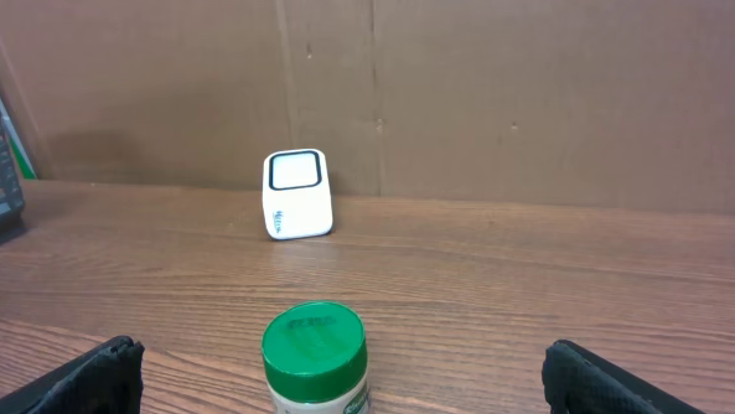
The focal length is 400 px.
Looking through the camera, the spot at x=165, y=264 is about 0.497 m away.
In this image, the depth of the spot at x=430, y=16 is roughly 0.534 m.
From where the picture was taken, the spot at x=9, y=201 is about 0.573 m away.
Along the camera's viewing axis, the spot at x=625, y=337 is 0.349 m out.
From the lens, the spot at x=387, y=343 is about 0.355 m away.
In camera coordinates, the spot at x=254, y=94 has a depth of 0.650 m.
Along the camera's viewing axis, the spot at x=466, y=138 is 0.589 m out.
